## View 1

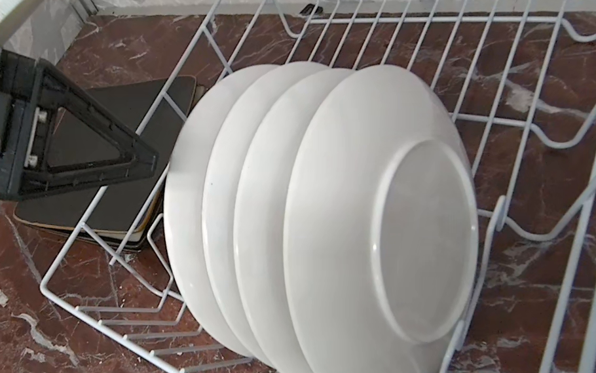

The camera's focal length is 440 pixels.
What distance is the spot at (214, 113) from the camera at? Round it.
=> I'd estimate 27cm.
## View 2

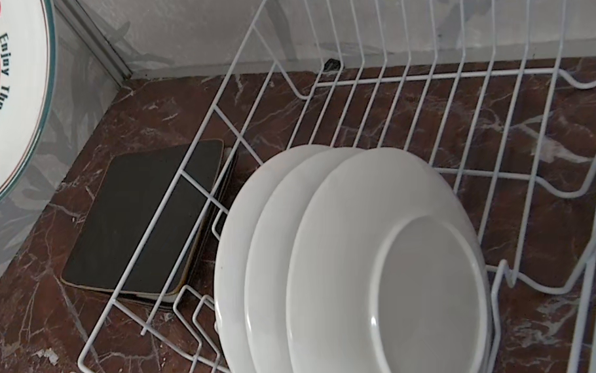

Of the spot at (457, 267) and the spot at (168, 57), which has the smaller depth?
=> The spot at (457, 267), I think.
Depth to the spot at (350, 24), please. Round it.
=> The spot at (350, 24) sits about 61cm away.
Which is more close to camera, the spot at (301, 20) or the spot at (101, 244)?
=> the spot at (101, 244)
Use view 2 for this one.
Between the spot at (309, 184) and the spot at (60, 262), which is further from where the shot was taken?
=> The spot at (60, 262) is further away.
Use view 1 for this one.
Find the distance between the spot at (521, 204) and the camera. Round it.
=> About 40cm from the camera.
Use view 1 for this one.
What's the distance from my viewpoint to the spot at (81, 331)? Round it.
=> It's 42cm away.
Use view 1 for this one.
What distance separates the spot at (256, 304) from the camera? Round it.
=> Roughly 24cm.
